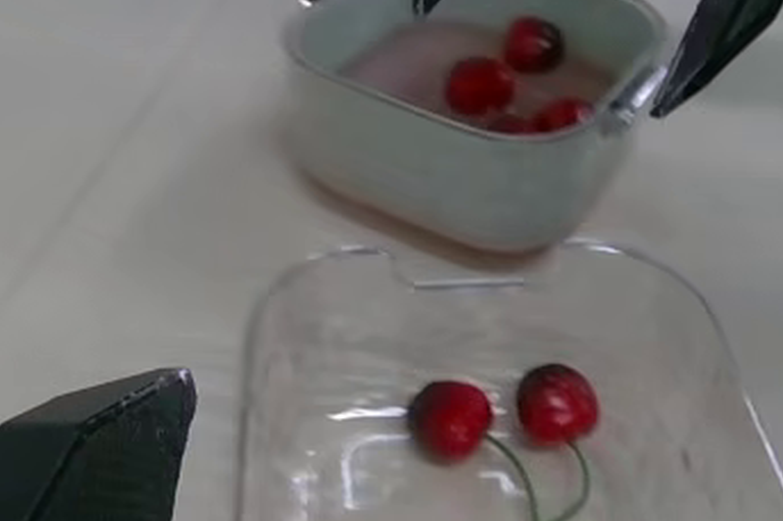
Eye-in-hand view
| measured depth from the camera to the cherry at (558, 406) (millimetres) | 324 |
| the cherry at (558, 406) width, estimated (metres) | 0.030 |
